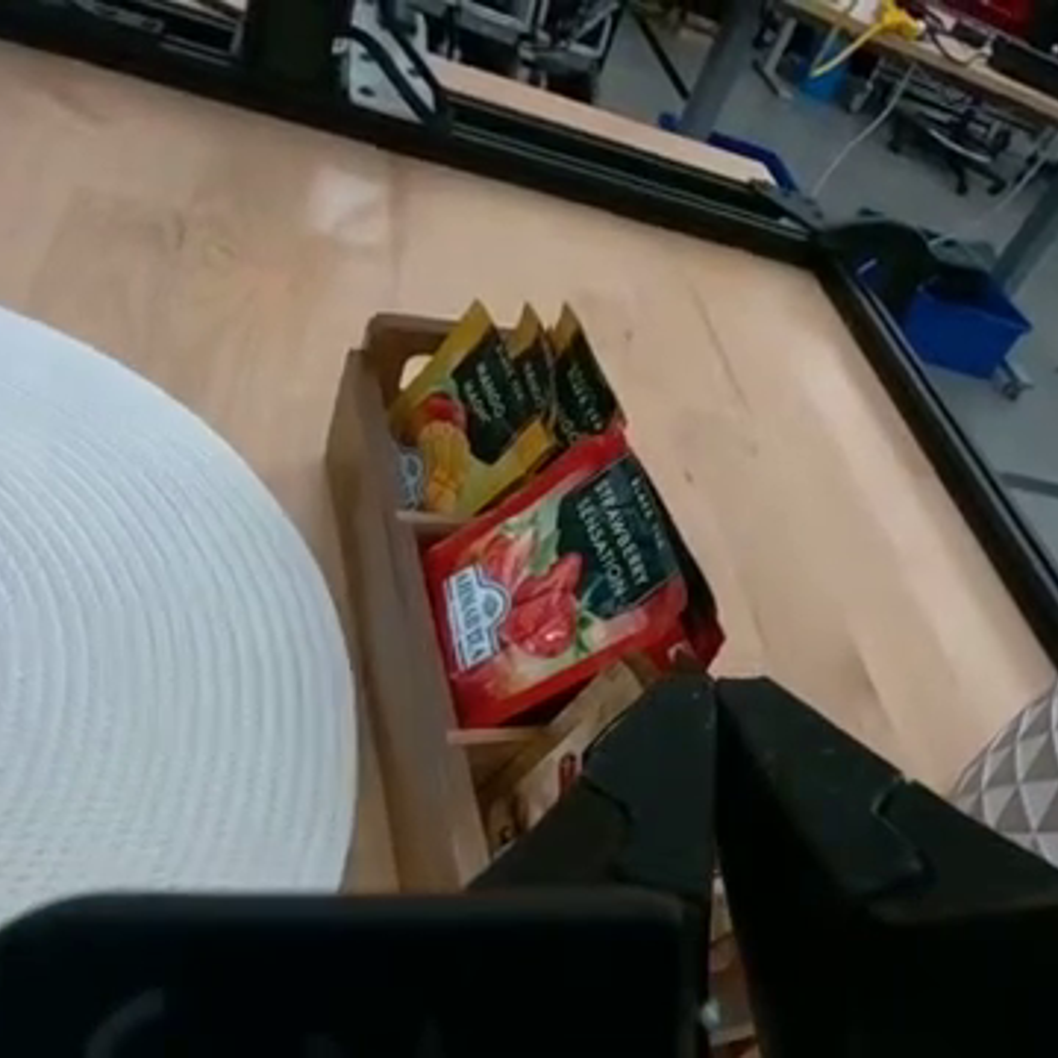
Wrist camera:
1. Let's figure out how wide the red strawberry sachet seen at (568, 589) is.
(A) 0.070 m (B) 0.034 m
(A) 0.070 m
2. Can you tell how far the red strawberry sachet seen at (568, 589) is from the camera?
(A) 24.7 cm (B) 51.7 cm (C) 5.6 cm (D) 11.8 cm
(A) 24.7 cm
